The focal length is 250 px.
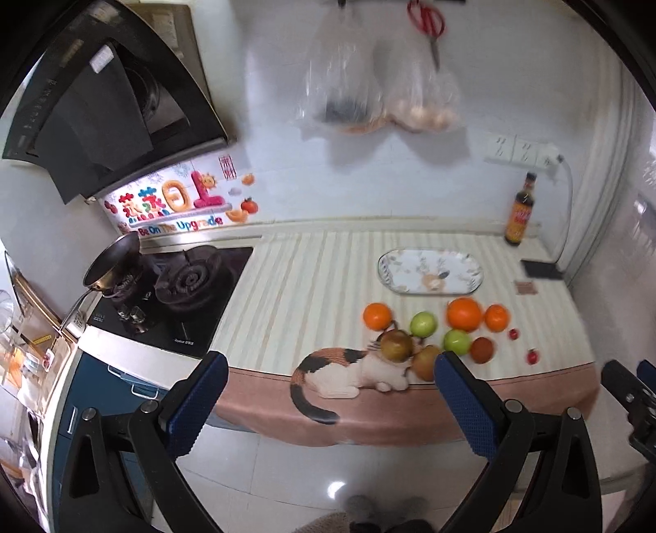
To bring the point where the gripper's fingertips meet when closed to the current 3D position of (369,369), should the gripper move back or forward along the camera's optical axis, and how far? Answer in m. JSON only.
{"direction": "forward", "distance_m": 0.336}

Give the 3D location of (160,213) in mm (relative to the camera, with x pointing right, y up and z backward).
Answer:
(-659, 254, -796)

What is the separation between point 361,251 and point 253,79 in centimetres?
55.1

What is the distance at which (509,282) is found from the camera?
55.1 cm

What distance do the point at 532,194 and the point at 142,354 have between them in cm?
124.4

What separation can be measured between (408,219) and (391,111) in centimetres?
33.7

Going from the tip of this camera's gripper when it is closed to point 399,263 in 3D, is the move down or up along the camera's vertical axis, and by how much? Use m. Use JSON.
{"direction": "up", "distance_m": 0.073}

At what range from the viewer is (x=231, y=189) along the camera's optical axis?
706mm

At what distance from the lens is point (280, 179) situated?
672 millimetres

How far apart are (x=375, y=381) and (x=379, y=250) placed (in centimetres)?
37.4

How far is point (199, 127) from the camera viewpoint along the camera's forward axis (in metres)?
0.463

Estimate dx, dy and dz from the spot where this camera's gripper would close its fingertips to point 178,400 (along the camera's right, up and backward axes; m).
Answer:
(-0.054, -0.009, 0.060)

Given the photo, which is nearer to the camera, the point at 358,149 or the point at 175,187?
the point at 358,149

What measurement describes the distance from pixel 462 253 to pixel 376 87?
1.524ft

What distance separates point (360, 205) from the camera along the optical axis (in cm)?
71.0

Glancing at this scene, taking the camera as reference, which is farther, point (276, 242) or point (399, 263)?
point (276, 242)

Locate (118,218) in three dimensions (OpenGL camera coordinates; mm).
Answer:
(-971, 276, -823)

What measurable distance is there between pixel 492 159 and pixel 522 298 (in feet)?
1.239

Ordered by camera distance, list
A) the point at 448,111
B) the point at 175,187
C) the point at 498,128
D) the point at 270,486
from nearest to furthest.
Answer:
1. the point at 448,111
2. the point at 498,128
3. the point at 175,187
4. the point at 270,486

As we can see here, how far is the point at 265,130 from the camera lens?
559mm

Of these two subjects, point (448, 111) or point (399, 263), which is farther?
point (399, 263)

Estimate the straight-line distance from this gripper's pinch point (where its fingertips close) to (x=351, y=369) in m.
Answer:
0.372

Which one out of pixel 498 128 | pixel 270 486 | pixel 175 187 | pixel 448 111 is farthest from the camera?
pixel 270 486

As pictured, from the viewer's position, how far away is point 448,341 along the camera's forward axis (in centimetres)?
43.7

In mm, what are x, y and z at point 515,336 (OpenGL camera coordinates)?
(414, -129, -438)

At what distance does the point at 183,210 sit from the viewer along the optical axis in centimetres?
78.0

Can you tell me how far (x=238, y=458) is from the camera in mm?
959
